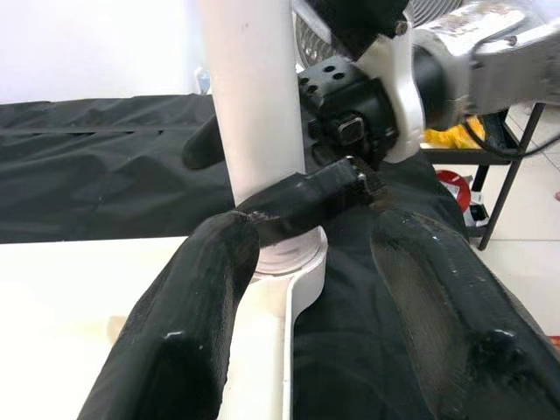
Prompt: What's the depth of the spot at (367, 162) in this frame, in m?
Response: about 0.192 metres

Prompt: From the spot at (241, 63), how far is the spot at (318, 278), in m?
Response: about 0.119 metres

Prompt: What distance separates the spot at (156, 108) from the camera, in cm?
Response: about 44.5 centimetres

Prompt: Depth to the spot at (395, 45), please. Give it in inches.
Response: about 6.1 inches

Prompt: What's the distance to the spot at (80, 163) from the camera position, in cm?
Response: about 36.3 centimetres

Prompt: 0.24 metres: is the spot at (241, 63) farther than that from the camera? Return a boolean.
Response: false

